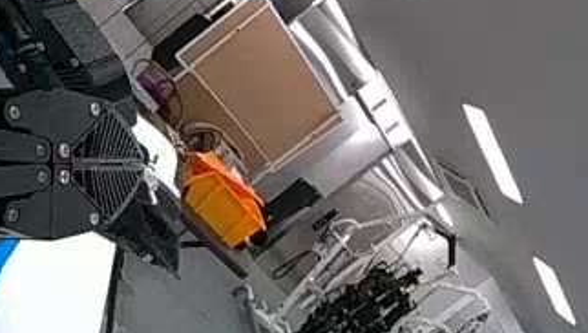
How far is point (420, 116) from me, looking through this camera?
A: 231 cm B: 463 cm
B
what's the real distance point (541, 251) to point (455, 99)
A: 450 cm B: 215 cm
B
Let me know whether point (338, 185) is farther from the camera than 220 cm.
A: Yes B: No
A
Which one is more in the foreground, point (541, 251) or point (386, 211)?
A: point (541, 251) B: point (386, 211)
A
Give me the direct distance from point (420, 116) to point (512, 88).
A: 84 cm B: 169 cm
B
Estimate the distance from the camera to point (512, 88).
A: 558 cm B: 295 cm
B
Point (455, 99) is how far from the camera?
A: 374 cm B: 2180 cm C: 1211 cm D: 673 cm
A
